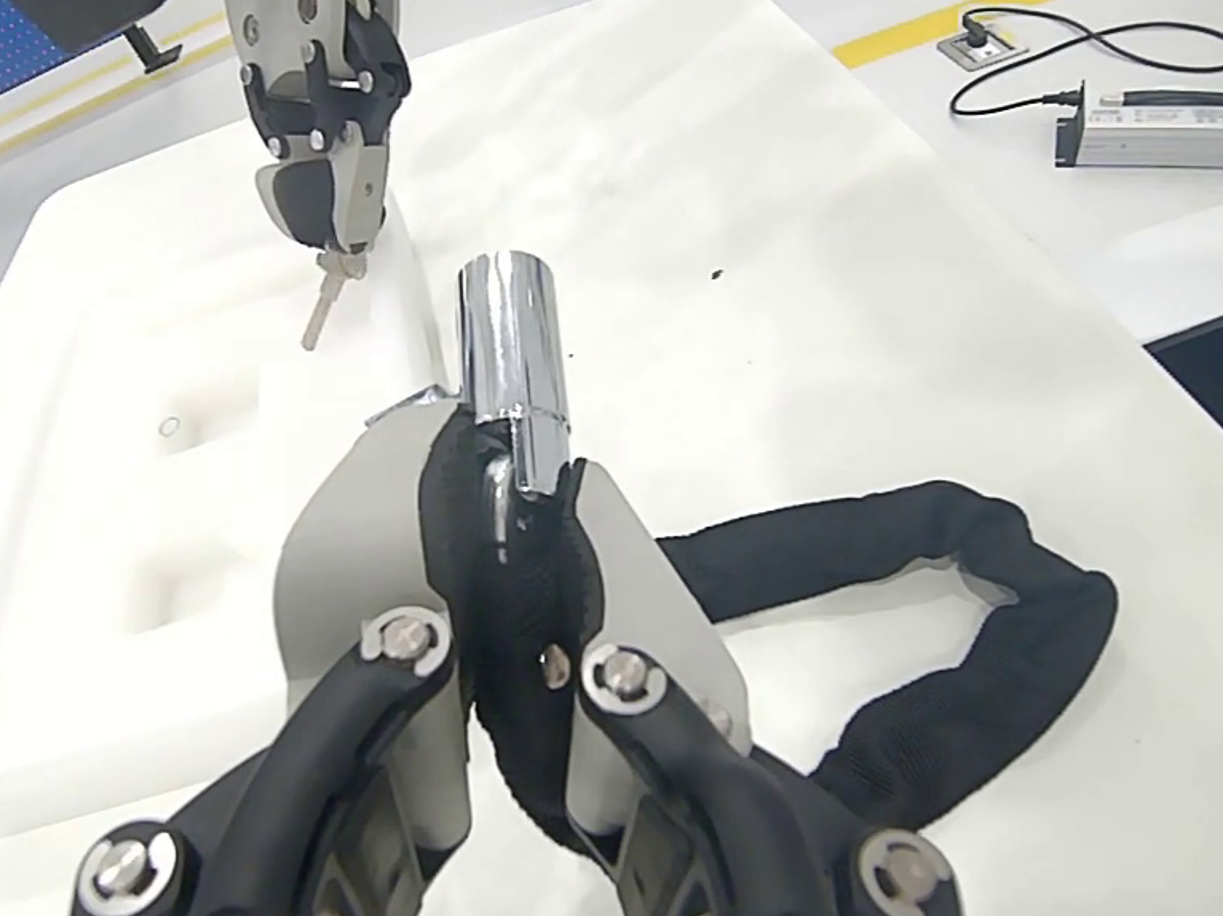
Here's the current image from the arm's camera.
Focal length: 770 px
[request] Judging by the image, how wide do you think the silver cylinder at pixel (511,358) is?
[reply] That'd be about 0.017 m.
